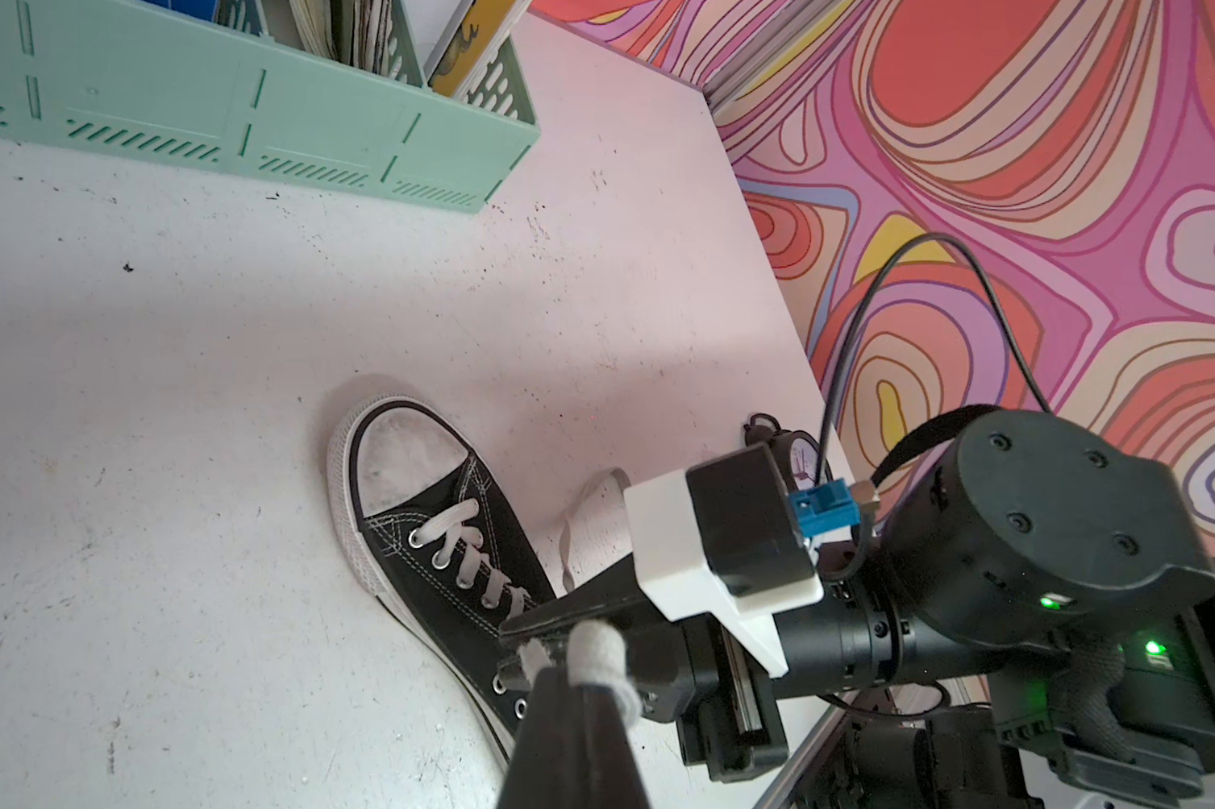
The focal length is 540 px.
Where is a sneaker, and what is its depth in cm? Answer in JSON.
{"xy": [435, 546], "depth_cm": 27.4}
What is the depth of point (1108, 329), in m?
0.564
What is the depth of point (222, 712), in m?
0.230
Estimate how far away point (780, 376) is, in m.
0.652
